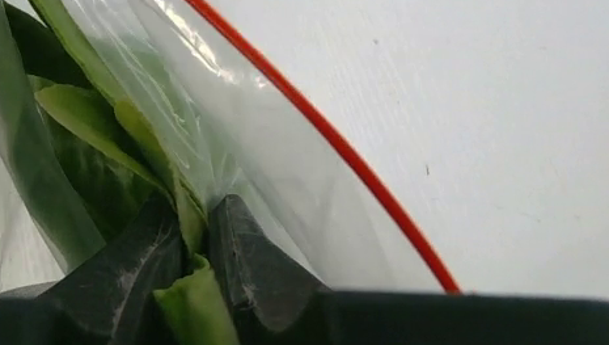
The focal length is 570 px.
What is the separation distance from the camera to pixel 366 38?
38.5 cm

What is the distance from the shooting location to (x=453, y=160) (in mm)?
379

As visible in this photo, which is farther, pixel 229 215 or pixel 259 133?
pixel 259 133

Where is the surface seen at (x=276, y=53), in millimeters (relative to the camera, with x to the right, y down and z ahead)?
(-19, -79, 371)

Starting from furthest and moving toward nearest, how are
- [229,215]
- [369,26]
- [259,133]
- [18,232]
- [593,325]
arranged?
[369,26]
[259,133]
[18,232]
[229,215]
[593,325]

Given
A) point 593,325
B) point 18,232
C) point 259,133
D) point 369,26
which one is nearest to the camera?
point 593,325

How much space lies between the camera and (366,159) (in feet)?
1.208

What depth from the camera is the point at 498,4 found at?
409 millimetres

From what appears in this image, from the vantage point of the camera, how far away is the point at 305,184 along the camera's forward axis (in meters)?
0.343

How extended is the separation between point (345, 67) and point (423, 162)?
7.8cm

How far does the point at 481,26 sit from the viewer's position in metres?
0.403

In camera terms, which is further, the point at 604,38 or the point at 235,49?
the point at 604,38

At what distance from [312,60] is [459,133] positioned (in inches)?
4.12

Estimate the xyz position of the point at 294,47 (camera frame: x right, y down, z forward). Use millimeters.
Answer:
(-8, -83, 374)

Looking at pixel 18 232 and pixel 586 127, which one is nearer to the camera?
pixel 18 232

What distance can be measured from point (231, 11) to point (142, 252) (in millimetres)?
303

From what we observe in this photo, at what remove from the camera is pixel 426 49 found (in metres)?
0.392

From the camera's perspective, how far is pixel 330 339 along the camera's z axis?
3.7 cm

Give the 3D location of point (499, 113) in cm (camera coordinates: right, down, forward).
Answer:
(12.4, -3.9, 39.2)

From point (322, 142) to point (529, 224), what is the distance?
0.137 metres

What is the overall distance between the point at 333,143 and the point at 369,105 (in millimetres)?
37

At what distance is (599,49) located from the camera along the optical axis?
1.363ft

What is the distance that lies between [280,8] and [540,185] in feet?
0.658
